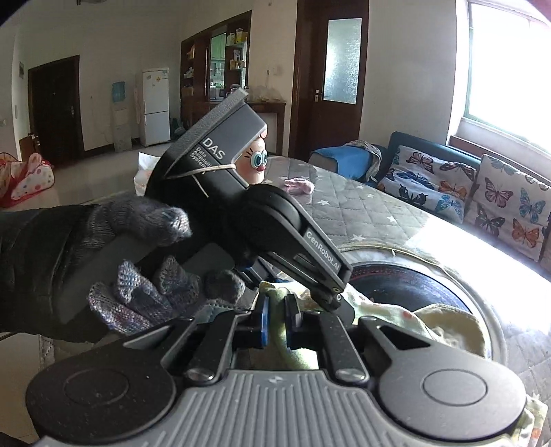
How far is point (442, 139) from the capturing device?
4.984ft

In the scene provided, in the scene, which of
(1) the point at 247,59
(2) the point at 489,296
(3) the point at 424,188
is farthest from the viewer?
(1) the point at 247,59

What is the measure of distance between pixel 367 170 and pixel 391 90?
80.2cm

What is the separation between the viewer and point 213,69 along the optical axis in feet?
12.944

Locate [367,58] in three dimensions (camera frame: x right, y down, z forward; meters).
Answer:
(0.791, -1.537, 1.692)

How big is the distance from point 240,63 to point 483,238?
12.040ft

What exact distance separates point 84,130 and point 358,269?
5.155 meters

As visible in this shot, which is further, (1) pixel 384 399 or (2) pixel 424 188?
(2) pixel 424 188

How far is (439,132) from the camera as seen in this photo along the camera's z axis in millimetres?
1515

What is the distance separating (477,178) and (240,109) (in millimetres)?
1747

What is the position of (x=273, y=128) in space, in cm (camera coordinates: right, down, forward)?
(-1.7, -129.2, 282.1)

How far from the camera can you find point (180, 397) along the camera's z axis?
0.046 m

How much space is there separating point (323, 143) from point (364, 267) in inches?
100.36

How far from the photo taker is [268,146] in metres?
2.985

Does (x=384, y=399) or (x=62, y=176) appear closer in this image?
(x=384, y=399)

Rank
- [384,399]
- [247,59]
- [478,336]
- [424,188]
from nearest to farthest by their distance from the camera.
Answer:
[384,399], [478,336], [424,188], [247,59]

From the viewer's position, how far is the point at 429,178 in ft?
4.713

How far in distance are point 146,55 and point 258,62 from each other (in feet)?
9.082

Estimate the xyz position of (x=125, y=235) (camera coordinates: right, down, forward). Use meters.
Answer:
(-0.084, -0.002, 0.127)

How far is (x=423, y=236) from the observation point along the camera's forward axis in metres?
0.414

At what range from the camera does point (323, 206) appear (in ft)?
1.597

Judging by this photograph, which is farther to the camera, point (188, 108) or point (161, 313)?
point (188, 108)

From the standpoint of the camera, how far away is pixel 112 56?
3063 mm
